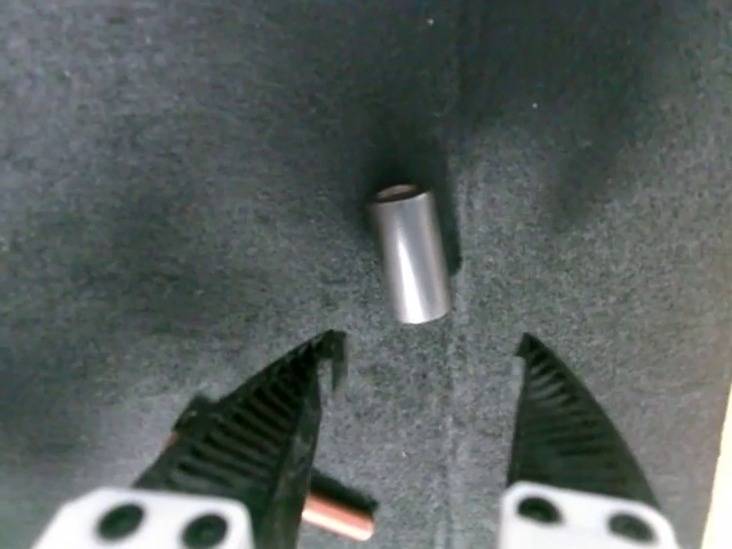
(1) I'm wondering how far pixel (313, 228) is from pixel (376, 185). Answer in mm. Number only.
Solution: 24
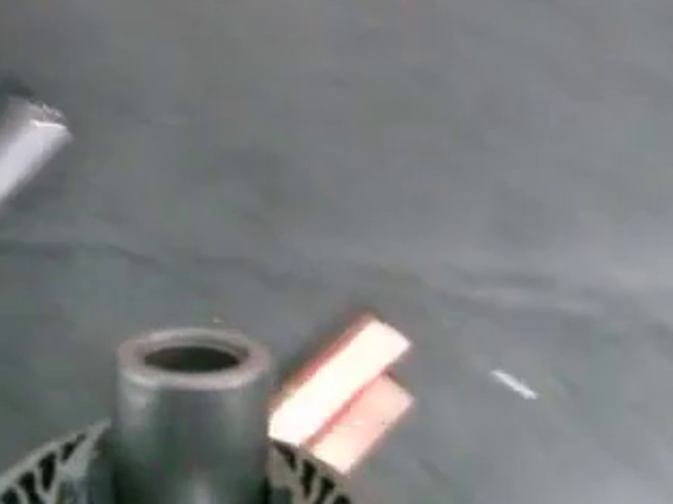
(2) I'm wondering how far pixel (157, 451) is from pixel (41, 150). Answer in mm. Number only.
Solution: 200
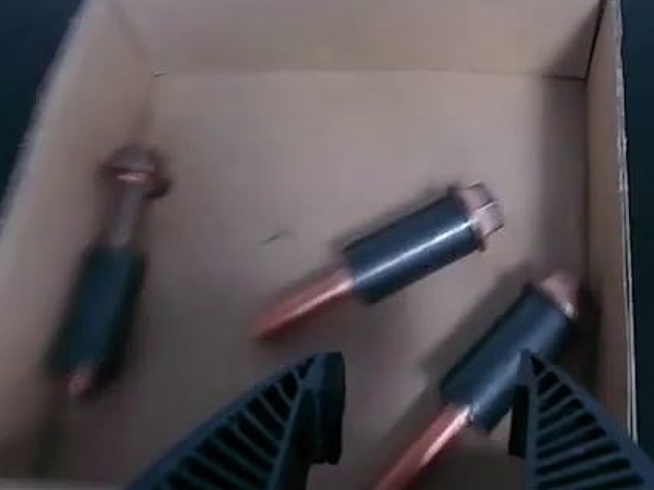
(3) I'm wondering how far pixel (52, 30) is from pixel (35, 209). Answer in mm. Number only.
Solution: 102
